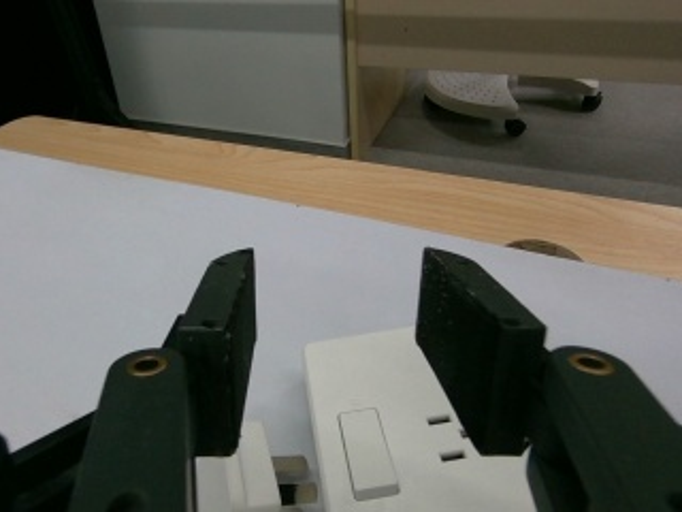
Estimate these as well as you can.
**Depth reading at the spot at (420,141)?
a: 129.7 inches b: 256.3 inches c: 33.2 inches d: 65.7 inches**
d: 65.7 inches

**What's the 3D distance the spot at (420,141) to the white plug near (258,470)?
a: 33.9 inches b: 64.0 inches c: 120.9 inches**
b: 64.0 inches

**Tell me the distance from the viewpoint to the white plug near (258,470).
a: 10.6 inches b: 20.3 inches c: 5.5 inches d: 2.9 inches**
c: 5.5 inches

**I'm trying to figure out how much farther back the spot at (621,184) is than the spot at (197,280). Any idea?
a: 84.9 inches b: 46.0 inches**
b: 46.0 inches

**Looking at this photo, is the spot at (190,173) farther from the camera than the spot at (290,71)?
a: No b: Yes**
a: No

